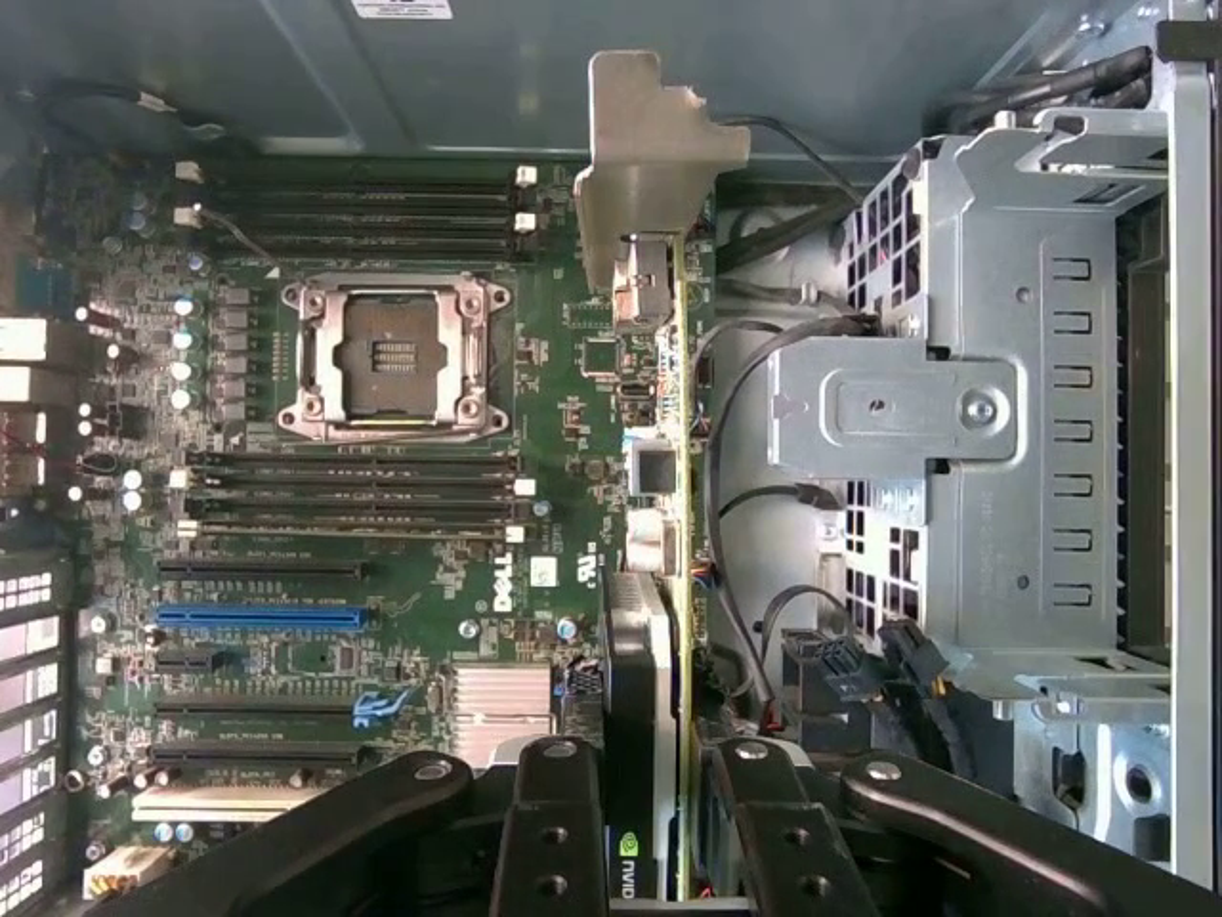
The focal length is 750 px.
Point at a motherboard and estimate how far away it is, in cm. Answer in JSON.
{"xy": [375, 440], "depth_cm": 33.2}
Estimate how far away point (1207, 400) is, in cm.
19.5
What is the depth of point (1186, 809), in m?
0.194
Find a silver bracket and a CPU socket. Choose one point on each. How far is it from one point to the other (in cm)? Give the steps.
Silver bracket: pixel (860, 409), depth ≈ 25.8 cm
CPU socket: pixel (392, 344), depth ≈ 33.5 cm
Difference in the image plane ≈ 18.6 cm
Depth difference = 33.5 − 25.8 = 7.7 cm
Total distance = √(difference in the image plane² + depth difference²) = √(18.6² + 7.7²) = 20.1 cm
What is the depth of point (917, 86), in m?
0.275
